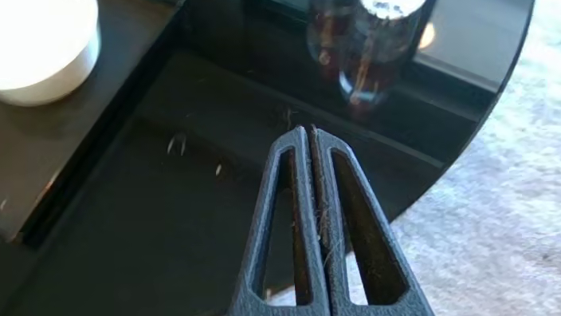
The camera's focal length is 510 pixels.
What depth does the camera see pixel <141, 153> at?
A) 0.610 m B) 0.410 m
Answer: B)
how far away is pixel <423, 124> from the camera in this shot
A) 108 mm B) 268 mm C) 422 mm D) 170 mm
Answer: C)
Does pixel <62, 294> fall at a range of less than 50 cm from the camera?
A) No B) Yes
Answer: B)
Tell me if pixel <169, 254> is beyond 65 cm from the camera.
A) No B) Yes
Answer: A)
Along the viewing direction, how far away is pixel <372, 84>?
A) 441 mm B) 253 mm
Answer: A)
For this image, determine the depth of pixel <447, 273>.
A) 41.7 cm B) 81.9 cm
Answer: B)
